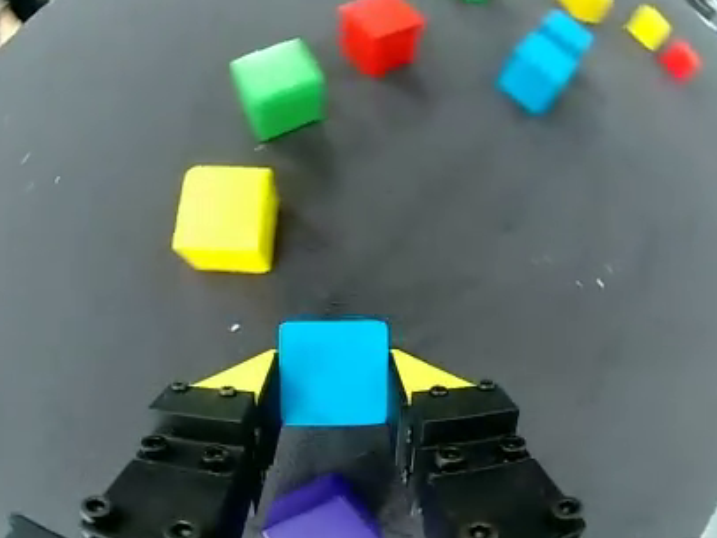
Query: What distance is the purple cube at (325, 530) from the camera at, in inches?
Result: 3.7 inches
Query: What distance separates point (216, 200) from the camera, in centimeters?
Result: 11.7 centimeters
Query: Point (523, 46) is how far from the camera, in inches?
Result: 6.1 inches
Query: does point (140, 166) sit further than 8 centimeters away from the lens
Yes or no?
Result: yes
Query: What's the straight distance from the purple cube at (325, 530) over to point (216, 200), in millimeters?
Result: 113 millimeters
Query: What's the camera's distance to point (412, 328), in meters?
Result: 0.142 meters
